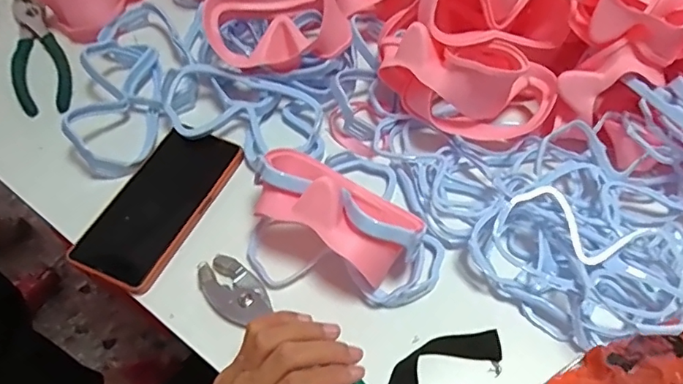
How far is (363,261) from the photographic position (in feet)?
1.332

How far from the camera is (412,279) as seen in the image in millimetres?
429

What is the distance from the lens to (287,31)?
1.759 feet

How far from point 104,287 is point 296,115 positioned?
1.005 meters

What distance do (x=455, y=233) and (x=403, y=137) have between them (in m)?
0.121

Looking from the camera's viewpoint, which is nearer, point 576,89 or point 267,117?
point 576,89

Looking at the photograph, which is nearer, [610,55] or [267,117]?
[610,55]

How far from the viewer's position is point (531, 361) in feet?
1.310

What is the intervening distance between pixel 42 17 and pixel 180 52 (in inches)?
7.42

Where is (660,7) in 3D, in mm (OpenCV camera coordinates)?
(290, -168, 459)

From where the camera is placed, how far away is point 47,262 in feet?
4.499

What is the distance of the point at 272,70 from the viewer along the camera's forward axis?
1.739 feet

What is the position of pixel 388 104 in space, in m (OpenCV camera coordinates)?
(0.050, -0.091, 0.548)

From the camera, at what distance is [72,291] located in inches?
53.08

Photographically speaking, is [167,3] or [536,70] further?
[167,3]

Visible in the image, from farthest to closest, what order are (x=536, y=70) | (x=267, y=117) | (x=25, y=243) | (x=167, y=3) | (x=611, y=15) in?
(x=25, y=243) > (x=167, y=3) > (x=267, y=117) > (x=536, y=70) > (x=611, y=15)

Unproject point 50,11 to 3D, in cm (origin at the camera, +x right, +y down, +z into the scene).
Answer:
(-34.1, -21.2, 65.9)

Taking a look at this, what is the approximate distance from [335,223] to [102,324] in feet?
3.539

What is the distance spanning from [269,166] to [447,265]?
0.563 feet

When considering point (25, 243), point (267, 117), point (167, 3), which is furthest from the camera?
point (25, 243)

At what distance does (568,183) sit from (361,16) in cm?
28.5

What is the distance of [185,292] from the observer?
47.5 cm

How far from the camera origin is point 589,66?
471 mm
